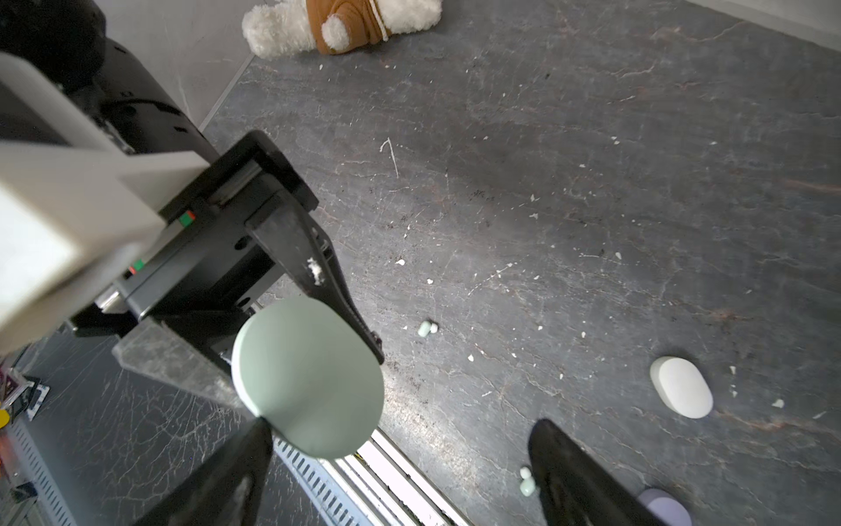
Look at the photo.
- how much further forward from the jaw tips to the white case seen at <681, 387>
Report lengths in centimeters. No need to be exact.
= 17
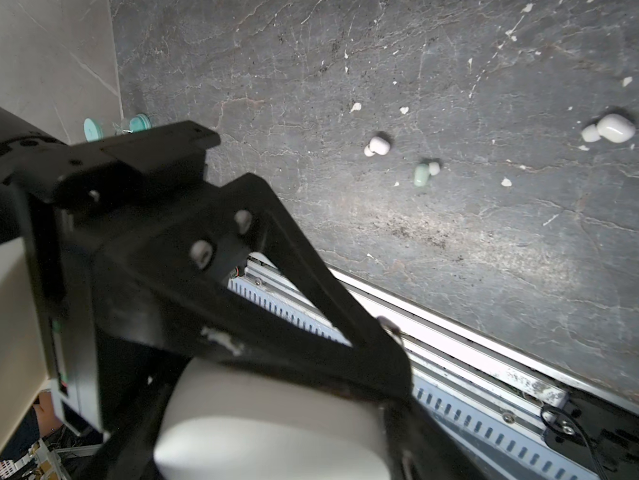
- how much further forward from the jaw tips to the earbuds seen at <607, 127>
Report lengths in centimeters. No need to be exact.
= 17
